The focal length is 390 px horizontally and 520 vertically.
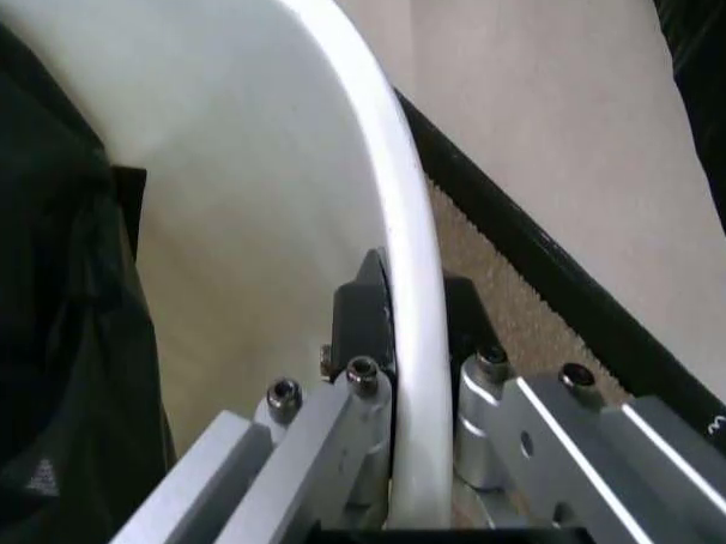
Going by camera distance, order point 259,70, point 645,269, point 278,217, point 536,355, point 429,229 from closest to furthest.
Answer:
point 429,229 < point 259,70 < point 278,217 < point 645,269 < point 536,355

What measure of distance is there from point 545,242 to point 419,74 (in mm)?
151

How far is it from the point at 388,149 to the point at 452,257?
0.27m

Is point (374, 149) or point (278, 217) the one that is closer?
point (374, 149)

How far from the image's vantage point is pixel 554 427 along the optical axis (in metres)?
0.07

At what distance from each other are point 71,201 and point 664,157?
0.29 m

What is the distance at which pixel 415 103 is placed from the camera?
0.37m

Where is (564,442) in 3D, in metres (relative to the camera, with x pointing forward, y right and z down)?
(0.067, 0.035, 0.022)

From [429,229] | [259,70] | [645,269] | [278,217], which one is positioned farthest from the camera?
[645,269]

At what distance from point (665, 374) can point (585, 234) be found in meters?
0.09

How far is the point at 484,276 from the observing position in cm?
35.5

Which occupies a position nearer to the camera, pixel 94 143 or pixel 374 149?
pixel 374 149

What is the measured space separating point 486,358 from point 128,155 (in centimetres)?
18.2

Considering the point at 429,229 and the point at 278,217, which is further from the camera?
the point at 278,217

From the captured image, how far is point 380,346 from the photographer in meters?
0.10

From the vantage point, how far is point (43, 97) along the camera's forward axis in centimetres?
16.2

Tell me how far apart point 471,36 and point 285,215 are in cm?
17.4

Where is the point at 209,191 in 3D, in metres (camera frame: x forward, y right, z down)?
(0.197, -0.079, -0.031)

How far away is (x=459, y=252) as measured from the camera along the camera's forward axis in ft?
1.21

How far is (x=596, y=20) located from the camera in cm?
19.9

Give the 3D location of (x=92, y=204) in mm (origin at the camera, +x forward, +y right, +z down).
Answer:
(171, -122, -23)

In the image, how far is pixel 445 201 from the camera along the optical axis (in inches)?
15.26

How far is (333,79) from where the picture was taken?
124 millimetres
